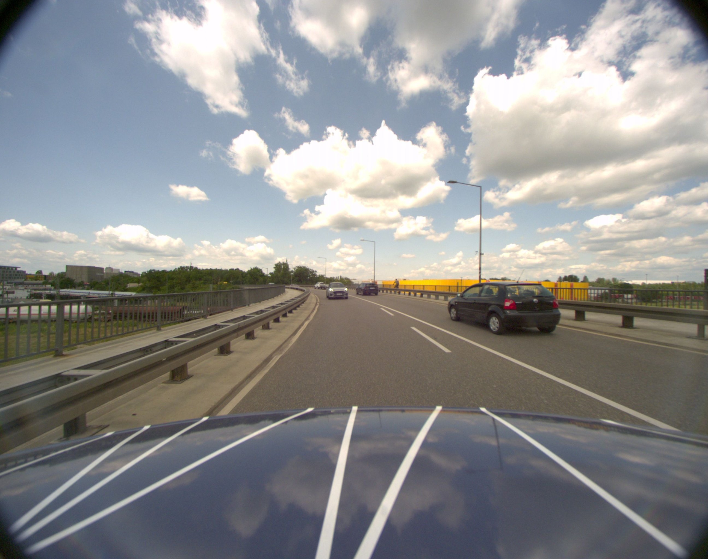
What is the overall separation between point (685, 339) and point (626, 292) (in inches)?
153

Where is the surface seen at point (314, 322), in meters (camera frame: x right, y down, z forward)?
(-1.69, 1.69, 10.37)

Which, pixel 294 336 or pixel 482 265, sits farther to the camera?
pixel 482 265

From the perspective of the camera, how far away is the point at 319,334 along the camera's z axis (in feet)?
26.6

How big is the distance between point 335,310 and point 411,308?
450 cm

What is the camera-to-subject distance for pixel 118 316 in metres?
5.62

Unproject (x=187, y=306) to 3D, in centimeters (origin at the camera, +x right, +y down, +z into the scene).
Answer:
(-549, 80, 812)

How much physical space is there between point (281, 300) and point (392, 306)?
9.18 meters

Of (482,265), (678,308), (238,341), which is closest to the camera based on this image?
(238,341)

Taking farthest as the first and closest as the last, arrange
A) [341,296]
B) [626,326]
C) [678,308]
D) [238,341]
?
[341,296] → [678,308] → [626,326] → [238,341]

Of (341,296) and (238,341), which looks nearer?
(238,341)

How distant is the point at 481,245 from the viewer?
1825 centimetres

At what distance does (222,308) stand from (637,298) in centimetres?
1568

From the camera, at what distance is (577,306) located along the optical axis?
5.34 meters

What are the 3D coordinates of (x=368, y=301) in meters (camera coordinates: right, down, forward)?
(1.02, 1.55, 20.01)

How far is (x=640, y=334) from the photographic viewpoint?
652cm

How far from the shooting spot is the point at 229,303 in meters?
11.3

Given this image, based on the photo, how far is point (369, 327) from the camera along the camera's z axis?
9108 millimetres

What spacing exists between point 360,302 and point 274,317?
40.3 feet

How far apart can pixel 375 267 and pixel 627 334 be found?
3730 centimetres

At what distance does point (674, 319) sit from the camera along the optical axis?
18.2 ft

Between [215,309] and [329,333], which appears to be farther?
[215,309]

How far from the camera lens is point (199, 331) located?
299 inches
